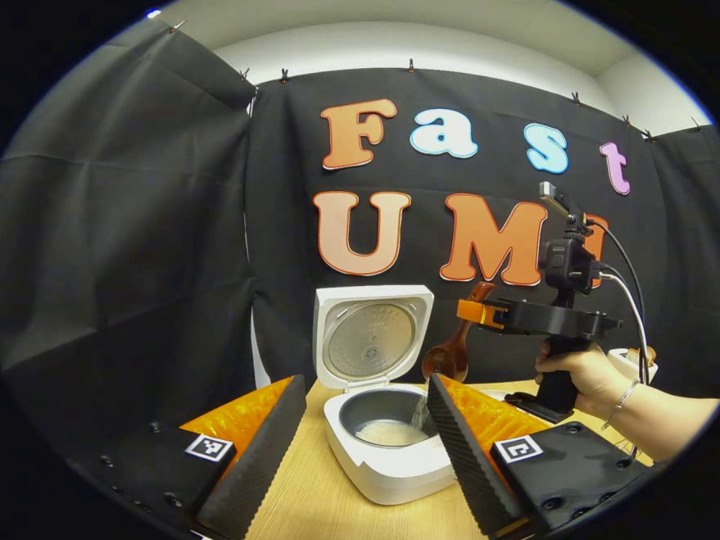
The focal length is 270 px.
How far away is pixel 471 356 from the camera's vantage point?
0.80m

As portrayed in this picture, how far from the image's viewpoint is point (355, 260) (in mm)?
855

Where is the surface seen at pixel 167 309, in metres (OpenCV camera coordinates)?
(-0.511, 0.115, 0.549)

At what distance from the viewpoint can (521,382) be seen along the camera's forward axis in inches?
27.58

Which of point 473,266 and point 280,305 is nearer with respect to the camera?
point 473,266

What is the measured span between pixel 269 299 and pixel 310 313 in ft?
0.55

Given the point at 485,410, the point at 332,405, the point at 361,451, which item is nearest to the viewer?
the point at 485,410

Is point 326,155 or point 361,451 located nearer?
point 361,451

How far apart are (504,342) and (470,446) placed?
858mm

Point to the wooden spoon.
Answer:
(450, 354)

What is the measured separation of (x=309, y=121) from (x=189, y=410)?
1.18 metres

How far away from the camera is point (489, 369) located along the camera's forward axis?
2.572 feet

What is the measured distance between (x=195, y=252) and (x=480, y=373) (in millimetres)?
1033

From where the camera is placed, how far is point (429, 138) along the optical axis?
774 millimetres

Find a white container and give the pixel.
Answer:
[631,366]

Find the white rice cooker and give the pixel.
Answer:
[392,467]

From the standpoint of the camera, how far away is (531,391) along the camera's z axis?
0.63m

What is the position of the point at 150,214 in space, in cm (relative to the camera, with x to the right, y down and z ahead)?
(-52.6, -15.9, 48.5)

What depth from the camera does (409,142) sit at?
79.0 cm

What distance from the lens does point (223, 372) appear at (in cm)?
73.6
